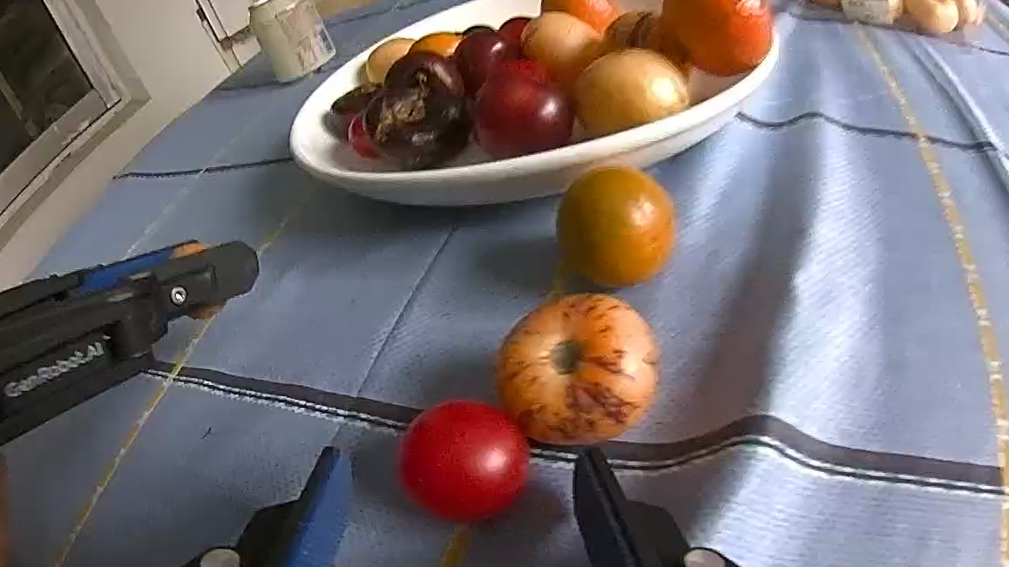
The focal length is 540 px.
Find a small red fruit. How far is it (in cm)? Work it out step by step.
Location: (463, 461)
Edges: (398, 462), (529, 462)
Apparent size = 529 - 398 = 131 px
True size: about 3.1 cm
Depth = focal length * true size / apparent size = 540 * 3.1 / 131 = 12.8 cm
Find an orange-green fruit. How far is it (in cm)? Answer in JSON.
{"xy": [613, 225], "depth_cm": 14.7}
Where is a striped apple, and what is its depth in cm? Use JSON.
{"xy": [576, 368], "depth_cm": 12.2}
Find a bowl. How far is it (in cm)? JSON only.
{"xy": [512, 182], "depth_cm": 17.3}
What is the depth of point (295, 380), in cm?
18.8
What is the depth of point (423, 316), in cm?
18.7
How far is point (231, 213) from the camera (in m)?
0.30
